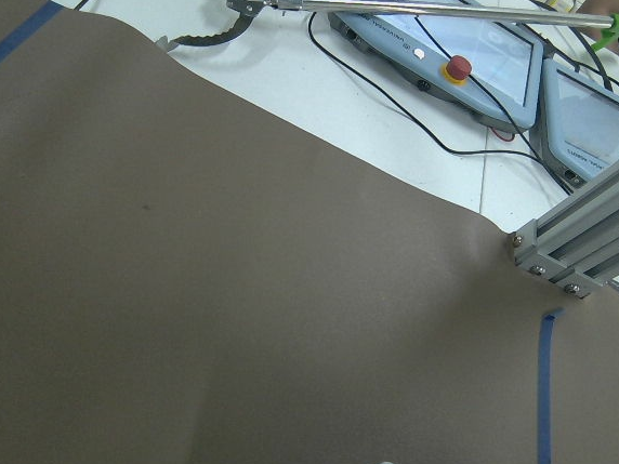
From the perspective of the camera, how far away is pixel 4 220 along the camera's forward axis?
25.5 cm

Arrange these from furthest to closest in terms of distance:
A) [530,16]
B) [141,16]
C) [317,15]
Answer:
[530,16]
[317,15]
[141,16]

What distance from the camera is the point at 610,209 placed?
311mm

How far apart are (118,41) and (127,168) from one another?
0.105 metres

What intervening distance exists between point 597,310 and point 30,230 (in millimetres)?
389

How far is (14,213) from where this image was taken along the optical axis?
0.259 metres

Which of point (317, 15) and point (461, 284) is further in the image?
point (317, 15)

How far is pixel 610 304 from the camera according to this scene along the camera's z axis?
0.392 meters

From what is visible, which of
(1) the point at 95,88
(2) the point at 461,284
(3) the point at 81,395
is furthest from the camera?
(2) the point at 461,284

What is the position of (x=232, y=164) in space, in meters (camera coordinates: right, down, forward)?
(-0.050, -0.043, 0.325)

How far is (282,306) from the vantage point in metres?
0.287

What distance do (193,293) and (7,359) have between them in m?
0.088

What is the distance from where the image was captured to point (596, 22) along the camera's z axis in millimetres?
765

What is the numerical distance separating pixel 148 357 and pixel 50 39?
21.6 centimetres

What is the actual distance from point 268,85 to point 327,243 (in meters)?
0.271

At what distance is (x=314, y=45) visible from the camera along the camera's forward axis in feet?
1.948

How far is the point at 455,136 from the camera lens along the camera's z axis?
1.987ft

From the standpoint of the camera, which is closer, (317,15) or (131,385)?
(131,385)

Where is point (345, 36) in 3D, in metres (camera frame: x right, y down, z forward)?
(0.045, -0.241, 0.622)

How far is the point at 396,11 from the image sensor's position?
610 millimetres

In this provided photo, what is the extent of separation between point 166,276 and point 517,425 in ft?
0.747

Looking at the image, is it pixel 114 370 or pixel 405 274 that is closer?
pixel 114 370

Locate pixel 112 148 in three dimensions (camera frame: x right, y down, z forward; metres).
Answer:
(-0.116, -0.049, 0.299)
